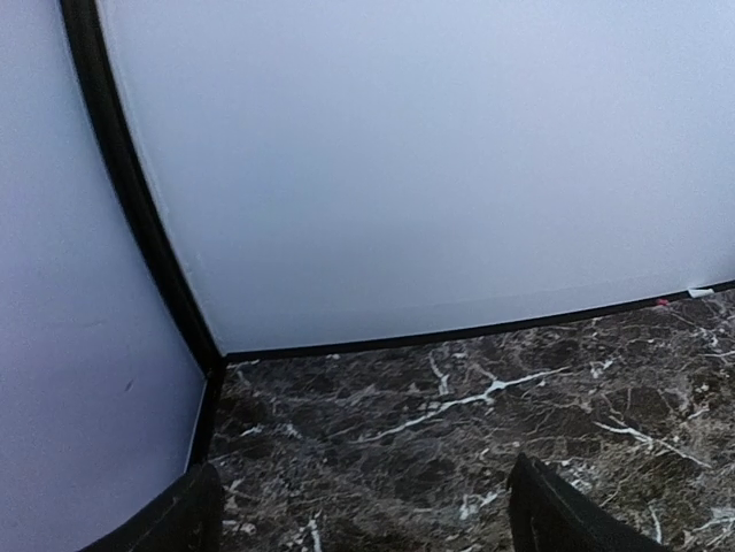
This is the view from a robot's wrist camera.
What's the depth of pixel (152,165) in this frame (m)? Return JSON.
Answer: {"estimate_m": 0.393}
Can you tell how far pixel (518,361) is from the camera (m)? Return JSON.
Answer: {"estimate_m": 0.478}
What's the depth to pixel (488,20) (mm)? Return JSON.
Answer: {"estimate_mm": 321}
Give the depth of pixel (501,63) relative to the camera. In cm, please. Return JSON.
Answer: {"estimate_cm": 34.8}
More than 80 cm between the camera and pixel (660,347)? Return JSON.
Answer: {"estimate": false}
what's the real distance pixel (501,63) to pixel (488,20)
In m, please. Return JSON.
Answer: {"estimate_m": 0.048}
